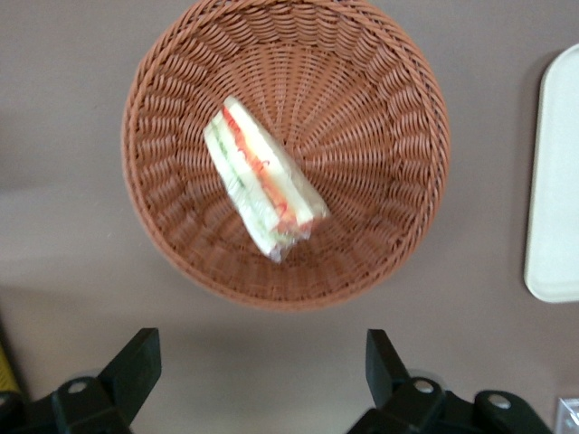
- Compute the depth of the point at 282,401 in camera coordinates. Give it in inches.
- 18.2 in.
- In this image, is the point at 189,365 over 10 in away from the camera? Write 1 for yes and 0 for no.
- 1
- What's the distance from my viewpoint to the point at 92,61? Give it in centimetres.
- It's roughly 34.1 cm from the lens.
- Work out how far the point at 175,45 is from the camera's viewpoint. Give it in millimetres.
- Close to 284 mm.
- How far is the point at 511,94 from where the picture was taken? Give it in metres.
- Approximately 0.336 m.
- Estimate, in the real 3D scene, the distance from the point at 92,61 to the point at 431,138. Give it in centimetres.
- Straight line: 32.9 cm.
